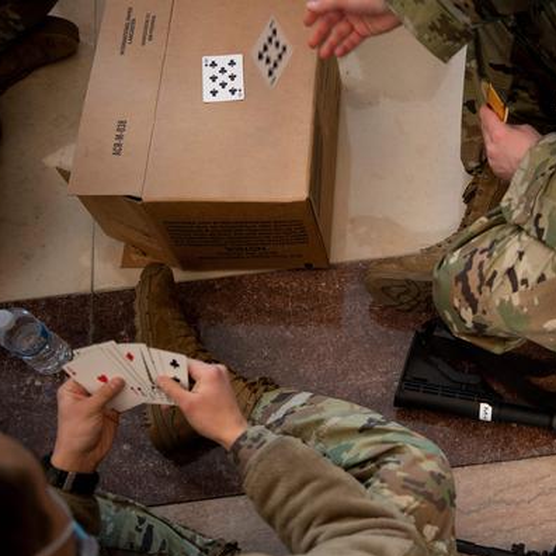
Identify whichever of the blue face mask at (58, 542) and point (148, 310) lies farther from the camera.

It would be point (148, 310).

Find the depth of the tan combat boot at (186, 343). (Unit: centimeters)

Around 171 centimeters.

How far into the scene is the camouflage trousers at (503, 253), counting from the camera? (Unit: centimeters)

Estimated at 153 centimeters.

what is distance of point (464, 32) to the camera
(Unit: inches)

I'd estimate 63 inches.

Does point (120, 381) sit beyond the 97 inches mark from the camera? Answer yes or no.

No

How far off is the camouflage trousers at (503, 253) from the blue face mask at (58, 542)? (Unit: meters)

My estimate is 0.74 meters.

